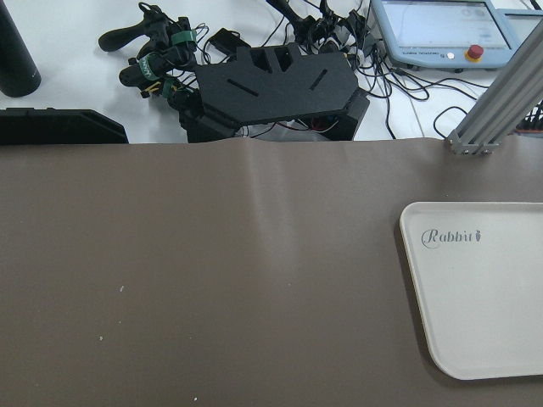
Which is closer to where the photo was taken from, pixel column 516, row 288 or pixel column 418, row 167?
pixel column 516, row 288
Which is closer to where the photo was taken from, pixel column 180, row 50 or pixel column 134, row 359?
pixel column 134, row 359
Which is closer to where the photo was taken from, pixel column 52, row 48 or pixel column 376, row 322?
pixel column 376, row 322
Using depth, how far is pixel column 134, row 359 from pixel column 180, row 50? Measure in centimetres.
~46.5 cm
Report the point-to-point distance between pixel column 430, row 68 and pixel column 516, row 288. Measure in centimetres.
~52.6 cm
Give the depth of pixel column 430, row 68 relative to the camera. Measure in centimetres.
~84.1 cm
